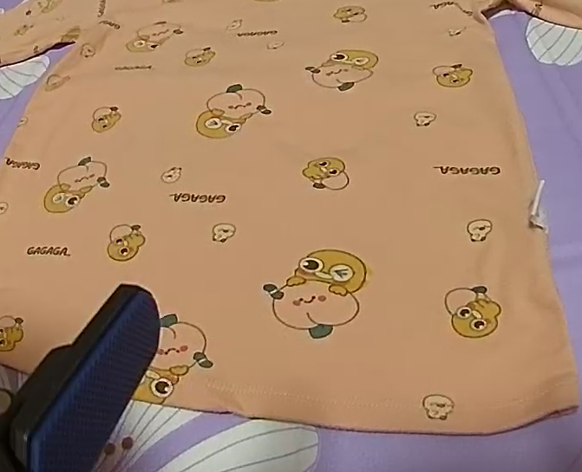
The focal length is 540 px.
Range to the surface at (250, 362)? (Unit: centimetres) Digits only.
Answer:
23.7
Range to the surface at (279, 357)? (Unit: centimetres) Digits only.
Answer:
23.6
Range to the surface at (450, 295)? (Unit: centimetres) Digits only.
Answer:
23.5
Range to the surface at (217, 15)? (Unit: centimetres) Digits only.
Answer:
41.6
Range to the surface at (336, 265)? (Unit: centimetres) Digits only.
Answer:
25.8
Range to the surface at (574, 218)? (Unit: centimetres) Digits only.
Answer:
24.3
